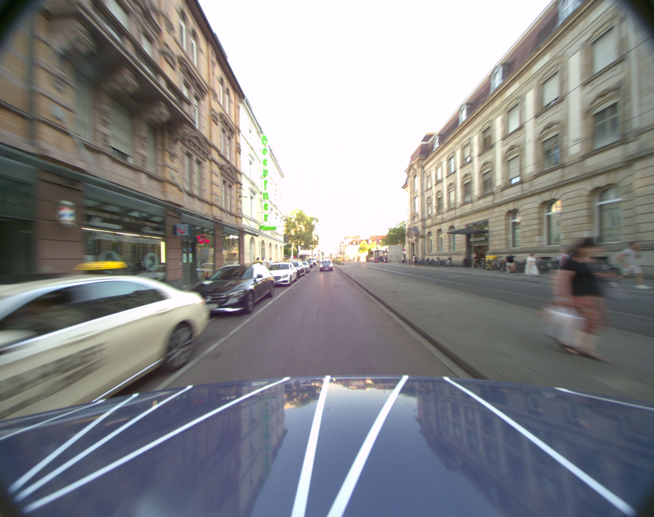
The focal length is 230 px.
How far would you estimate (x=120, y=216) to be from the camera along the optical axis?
30.2 ft

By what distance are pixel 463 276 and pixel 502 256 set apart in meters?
7.81

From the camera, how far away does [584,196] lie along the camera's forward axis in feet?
48.9

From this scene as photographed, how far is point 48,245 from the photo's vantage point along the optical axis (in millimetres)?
5788

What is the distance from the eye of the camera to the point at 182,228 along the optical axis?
10.3 m

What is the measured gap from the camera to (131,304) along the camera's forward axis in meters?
2.88

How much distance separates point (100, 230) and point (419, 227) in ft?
134

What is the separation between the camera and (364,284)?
41.9ft

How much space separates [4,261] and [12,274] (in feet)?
1.19

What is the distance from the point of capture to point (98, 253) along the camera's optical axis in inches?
387

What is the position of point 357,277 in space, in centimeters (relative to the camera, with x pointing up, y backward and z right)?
(-121, -1722, 220)

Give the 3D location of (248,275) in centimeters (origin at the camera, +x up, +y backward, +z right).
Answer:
(-57, -890, -307)

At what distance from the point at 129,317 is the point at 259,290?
17.1ft

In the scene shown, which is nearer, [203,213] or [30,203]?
[30,203]

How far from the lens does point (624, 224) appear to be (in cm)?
1297

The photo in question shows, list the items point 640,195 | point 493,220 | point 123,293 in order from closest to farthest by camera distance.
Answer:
point 123,293, point 640,195, point 493,220

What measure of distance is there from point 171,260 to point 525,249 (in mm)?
25474

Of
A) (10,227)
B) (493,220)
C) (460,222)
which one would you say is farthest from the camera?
(460,222)

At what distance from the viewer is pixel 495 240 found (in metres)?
22.9

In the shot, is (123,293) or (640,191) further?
(640,191)

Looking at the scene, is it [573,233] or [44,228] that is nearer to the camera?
[44,228]

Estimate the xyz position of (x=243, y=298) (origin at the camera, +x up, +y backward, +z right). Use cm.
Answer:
(-107, -656, -243)

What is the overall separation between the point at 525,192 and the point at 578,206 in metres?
4.61
